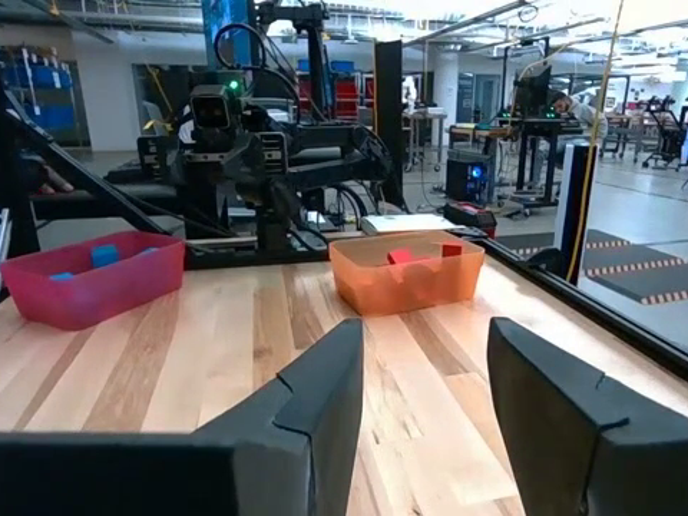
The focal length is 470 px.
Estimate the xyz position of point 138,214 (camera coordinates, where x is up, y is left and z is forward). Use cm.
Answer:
(6.9, 32.3, 75.7)

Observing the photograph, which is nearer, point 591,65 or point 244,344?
point 244,344

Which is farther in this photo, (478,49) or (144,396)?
(478,49)

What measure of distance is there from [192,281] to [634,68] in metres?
5.446

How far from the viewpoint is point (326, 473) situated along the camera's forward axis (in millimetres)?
69

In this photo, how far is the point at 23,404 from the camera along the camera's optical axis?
0.394 meters

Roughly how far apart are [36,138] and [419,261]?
22.08 inches

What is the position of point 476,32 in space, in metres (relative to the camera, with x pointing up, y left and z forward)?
(2.174, -1.282, 4.374)

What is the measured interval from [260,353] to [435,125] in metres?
4.477

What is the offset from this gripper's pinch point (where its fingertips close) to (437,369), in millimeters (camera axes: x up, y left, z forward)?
(-89, -73, 336)

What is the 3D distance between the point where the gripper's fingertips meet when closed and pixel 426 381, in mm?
335

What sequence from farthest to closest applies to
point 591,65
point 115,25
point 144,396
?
point 591,65 > point 115,25 > point 144,396

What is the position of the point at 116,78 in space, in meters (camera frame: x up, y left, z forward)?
(1.493, 1.876, 3.975)

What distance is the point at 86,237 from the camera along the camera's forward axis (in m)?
0.834

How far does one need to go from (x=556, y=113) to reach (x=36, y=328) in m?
4.695

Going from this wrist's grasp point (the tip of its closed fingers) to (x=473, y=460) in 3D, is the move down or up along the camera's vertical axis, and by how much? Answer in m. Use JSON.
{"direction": "down", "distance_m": 0.128}

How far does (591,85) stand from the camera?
176.12 inches

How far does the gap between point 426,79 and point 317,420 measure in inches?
189.42

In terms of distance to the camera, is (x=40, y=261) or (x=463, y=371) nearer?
(x=463, y=371)

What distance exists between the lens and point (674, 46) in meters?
4.408

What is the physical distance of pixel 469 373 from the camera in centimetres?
43.8

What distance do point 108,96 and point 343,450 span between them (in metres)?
4.581

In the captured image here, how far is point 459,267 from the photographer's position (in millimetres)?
601

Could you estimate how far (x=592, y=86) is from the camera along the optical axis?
4.467 metres

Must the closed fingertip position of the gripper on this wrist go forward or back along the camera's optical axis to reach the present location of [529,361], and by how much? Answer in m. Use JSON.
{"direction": "back", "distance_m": 0.031}

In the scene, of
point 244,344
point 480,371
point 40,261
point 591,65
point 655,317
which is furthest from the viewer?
point 591,65

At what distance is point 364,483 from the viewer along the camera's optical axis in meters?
0.310
